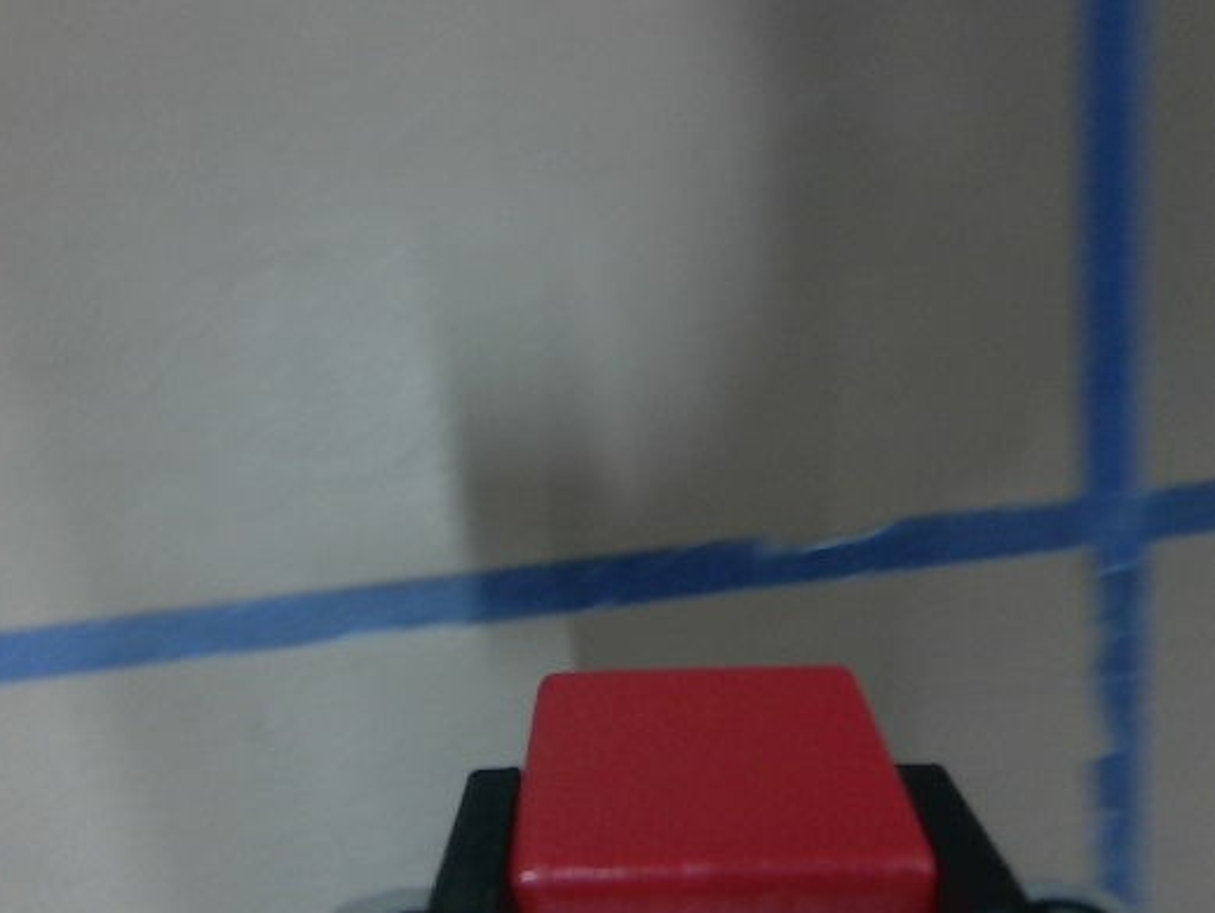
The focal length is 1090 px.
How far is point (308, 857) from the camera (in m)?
0.207
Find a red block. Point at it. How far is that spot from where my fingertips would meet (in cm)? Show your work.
Where the fingertips would meet: pixel (702, 826), depth: about 16.0 cm
Red block: pixel (718, 841), depth: about 11.9 cm
Forward = object depth - fingertip depth = 11.9 - 16.0 = -4.1 cm
Right of the fingertips: about -0.1 cm
Down from the fingertips: about -1.3 cm
Straight-line distance = sqrt(forward^2 + right^2 + down^2) = sqrt((-4.1)^2 + (-0.1)^2 + (-1.3)^2) = 4.3 cm
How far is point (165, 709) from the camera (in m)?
0.201
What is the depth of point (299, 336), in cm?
18.5
